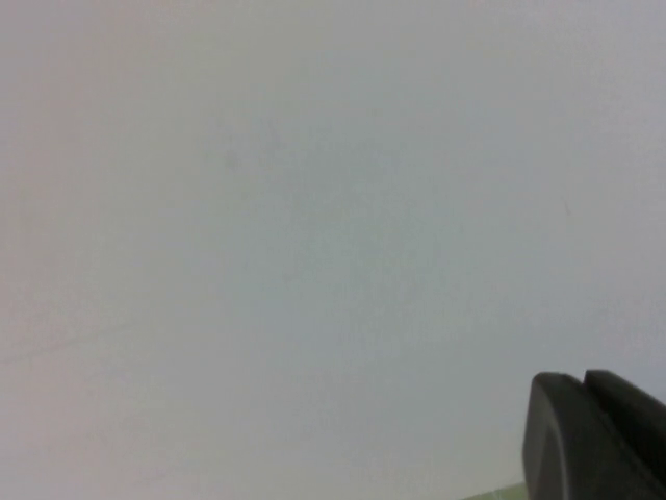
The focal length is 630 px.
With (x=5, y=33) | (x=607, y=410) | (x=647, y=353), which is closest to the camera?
(x=607, y=410)

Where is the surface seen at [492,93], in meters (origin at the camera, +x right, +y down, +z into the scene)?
(0.159, -0.165, 0.642)

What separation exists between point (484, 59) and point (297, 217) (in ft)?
0.807

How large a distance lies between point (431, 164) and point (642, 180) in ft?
0.725

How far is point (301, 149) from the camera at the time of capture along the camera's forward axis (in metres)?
0.649

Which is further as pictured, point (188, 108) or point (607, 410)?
point (188, 108)

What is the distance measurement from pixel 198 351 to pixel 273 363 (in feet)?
0.271

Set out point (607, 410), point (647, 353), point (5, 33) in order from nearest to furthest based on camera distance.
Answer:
point (607, 410) → point (5, 33) → point (647, 353)

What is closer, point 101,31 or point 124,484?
point 101,31

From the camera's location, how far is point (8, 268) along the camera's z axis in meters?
0.667

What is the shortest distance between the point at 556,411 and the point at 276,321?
60.3 cm

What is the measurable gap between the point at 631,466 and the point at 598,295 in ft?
2.162

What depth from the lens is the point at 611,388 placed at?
10.5 centimetres

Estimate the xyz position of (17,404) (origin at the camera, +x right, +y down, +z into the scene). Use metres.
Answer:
(-0.348, 0.162, 0.699)

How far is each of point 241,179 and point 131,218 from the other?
0.399 feet

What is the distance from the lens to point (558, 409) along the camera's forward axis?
3.81 inches

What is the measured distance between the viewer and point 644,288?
2.254ft

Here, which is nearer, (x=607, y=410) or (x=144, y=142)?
(x=607, y=410)

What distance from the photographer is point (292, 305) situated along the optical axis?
68.6cm

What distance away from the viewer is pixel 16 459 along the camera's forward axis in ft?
2.335

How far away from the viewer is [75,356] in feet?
2.265

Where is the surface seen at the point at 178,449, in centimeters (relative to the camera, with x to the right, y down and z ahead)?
(-17.6, 21.7, 71.7)

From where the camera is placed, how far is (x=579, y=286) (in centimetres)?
68.9
